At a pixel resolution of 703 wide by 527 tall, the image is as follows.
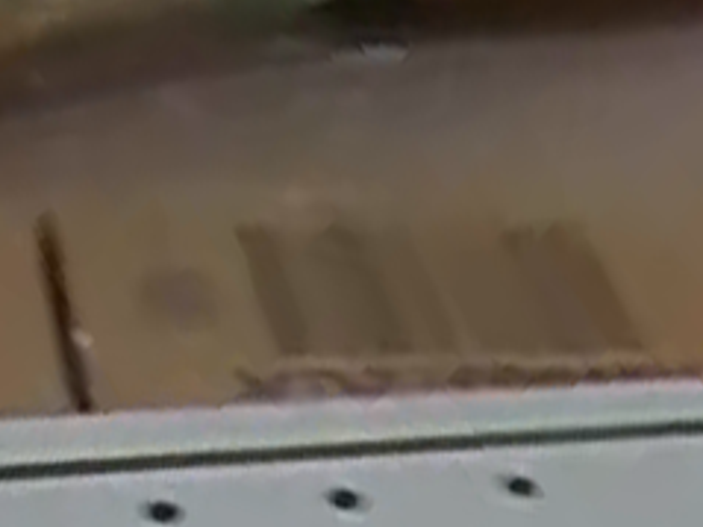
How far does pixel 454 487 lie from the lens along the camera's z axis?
1.350 feet

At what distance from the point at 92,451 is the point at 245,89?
0.309 m

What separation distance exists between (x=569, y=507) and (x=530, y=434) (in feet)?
0.048

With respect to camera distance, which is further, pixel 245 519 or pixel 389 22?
pixel 389 22

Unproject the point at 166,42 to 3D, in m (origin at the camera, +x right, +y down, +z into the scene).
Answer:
(-0.055, -0.066, 0.701)

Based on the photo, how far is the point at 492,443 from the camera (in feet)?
1.361

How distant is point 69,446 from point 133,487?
0.043 feet

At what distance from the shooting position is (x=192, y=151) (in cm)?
66.6

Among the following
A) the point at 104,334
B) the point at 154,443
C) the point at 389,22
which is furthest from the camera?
the point at 389,22

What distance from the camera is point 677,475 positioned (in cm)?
42.4

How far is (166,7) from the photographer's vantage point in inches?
27.44

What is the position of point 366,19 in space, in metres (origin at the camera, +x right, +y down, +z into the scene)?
(0.005, -0.080, 0.771)

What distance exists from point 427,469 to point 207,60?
1.078 ft

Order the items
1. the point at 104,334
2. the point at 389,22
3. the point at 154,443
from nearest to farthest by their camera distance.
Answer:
the point at 154,443 → the point at 104,334 → the point at 389,22

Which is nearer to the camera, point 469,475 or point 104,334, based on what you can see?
point 469,475

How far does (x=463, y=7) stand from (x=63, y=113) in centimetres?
18.5

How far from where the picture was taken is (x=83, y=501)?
0.395m

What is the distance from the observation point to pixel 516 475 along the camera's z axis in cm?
41.5

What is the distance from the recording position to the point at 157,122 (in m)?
0.675

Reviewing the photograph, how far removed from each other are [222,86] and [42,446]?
30.6cm

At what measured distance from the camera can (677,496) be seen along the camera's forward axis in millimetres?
423

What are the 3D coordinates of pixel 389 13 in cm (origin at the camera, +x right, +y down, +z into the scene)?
(1.3, -8.2, 77.6)

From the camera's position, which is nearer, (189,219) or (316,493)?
(316,493)
